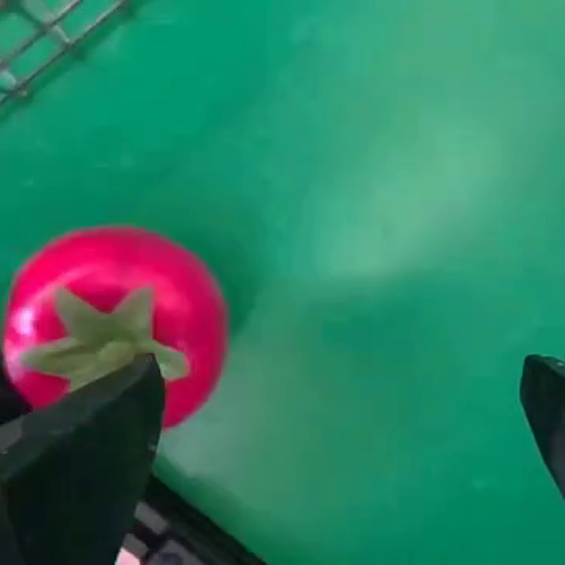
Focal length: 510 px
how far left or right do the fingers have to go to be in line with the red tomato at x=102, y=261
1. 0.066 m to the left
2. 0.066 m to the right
1.
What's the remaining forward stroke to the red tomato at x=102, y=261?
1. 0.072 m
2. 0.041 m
2.
